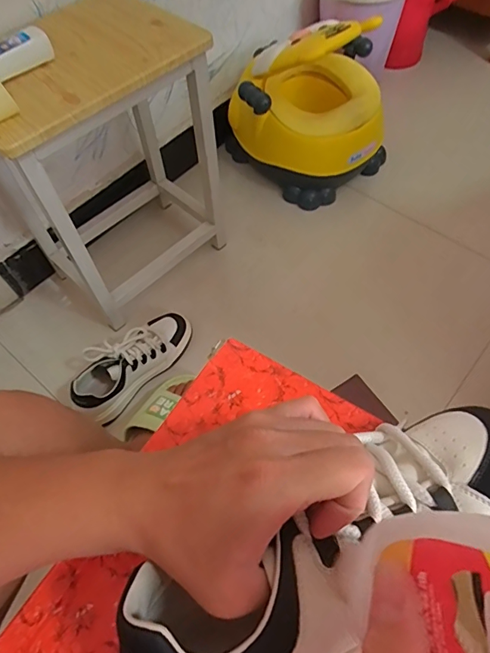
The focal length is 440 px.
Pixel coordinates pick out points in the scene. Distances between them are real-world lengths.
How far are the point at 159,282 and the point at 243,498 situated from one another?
0.752 meters

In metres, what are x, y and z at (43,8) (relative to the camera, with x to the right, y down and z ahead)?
(-0.299, -0.474, 0.660)

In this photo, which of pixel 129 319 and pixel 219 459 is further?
pixel 129 319

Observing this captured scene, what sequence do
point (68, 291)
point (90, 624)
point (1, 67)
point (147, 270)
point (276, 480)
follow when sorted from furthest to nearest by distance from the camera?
point (68, 291) → point (147, 270) → point (1, 67) → point (90, 624) → point (276, 480)

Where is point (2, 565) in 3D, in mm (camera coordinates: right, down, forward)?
(-117, 115, 214)

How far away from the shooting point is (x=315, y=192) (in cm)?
102.3

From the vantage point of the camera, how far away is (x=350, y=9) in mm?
1053

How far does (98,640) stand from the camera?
273mm

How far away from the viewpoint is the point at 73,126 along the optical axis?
54.6 cm

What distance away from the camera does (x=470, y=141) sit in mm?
1157

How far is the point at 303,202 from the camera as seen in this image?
3.396 feet

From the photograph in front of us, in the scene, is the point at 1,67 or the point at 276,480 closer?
the point at 276,480

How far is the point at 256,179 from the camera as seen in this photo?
1105 mm

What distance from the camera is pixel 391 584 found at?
0.429 ft

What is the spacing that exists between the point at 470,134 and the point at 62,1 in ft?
3.290

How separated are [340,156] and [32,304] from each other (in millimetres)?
741

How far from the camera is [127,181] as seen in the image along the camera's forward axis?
96.2 centimetres

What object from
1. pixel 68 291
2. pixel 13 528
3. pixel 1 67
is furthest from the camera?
pixel 68 291

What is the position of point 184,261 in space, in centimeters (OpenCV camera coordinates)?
(-12.7, -13.7, 93.2)

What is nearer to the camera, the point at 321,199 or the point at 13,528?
the point at 13,528

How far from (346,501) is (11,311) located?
3.064 ft

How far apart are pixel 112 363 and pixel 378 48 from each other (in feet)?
3.382

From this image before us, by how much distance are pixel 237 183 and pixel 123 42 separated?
0.504 m
